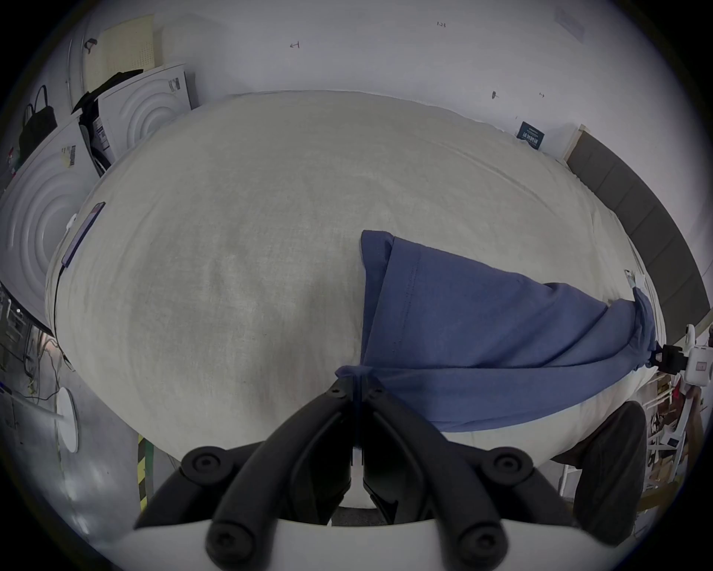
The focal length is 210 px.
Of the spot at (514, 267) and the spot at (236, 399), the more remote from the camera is the spot at (514, 267).
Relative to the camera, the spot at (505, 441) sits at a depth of 12.1 centimeters.
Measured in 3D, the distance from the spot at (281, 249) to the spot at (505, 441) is 26.4 centimeters.
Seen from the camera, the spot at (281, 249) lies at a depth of 17.7 centimeters.
